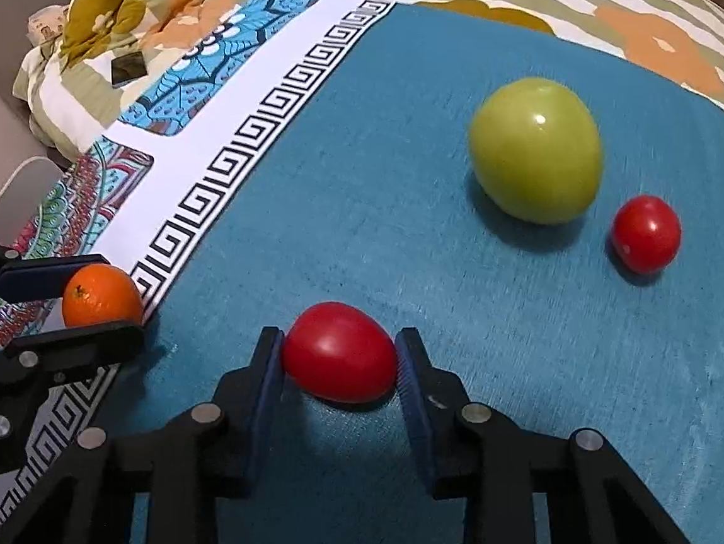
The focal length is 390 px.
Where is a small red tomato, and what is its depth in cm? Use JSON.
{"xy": [337, 352], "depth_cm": 10.8}
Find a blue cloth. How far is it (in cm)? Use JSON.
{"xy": [365, 207], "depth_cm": 16.2}
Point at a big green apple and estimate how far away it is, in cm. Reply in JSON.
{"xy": [533, 136], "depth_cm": 11.1}
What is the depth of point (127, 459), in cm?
6.4
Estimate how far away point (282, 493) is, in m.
0.11
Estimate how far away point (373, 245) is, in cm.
15.2
